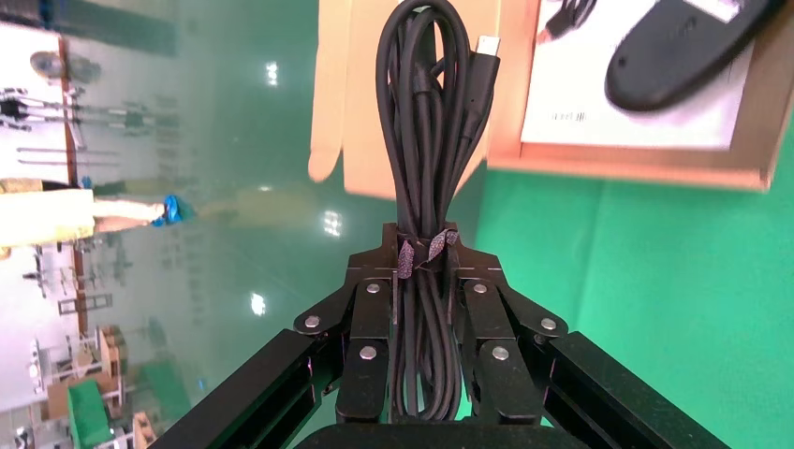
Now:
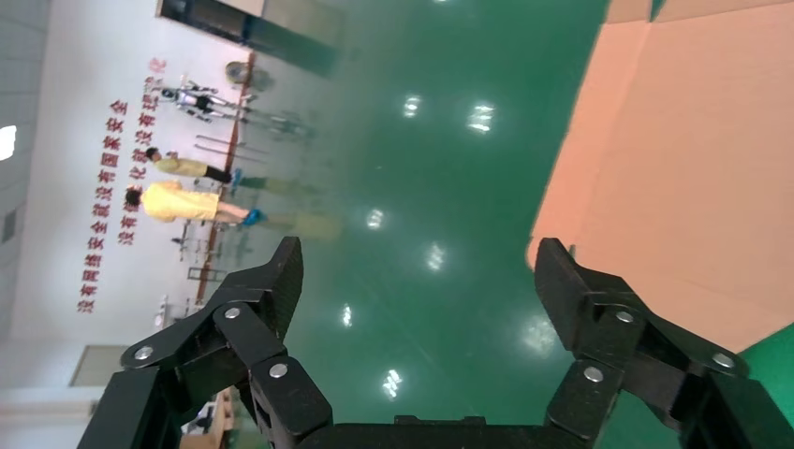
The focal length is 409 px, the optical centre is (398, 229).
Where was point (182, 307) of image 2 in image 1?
[62, 347]
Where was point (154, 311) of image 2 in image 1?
[26, 360]
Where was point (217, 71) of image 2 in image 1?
[21, 66]
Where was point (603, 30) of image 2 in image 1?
out of view
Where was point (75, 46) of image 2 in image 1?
out of view
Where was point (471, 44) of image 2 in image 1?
out of view
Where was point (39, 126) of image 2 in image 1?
out of view
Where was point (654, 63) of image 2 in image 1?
out of view
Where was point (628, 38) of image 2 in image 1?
out of view
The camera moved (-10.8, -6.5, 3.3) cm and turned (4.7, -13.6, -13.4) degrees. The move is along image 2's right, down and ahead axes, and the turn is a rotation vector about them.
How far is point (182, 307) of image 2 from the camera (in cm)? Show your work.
Match in image 1: (62, 347)
Lens distortion: small
With the camera's turn undone = (62, 347) rotated by (-4.7, 13.6, 13.4) degrees = (177, 303)
Shift in x = 177 - 182 = -5 px, too small to triangulate
Estimated depth ~ 626.8 cm
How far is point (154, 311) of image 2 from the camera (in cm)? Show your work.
Match in image 1: (26, 360)
Lens distortion: small
With the camera's turn undone = (26, 360) rotated by (-4.7, 13.6, 13.4) degrees = (149, 305)
Shift in y = 305 - 311 = -6 px, too small to triangulate
Estimated depth ~ 618.0 cm
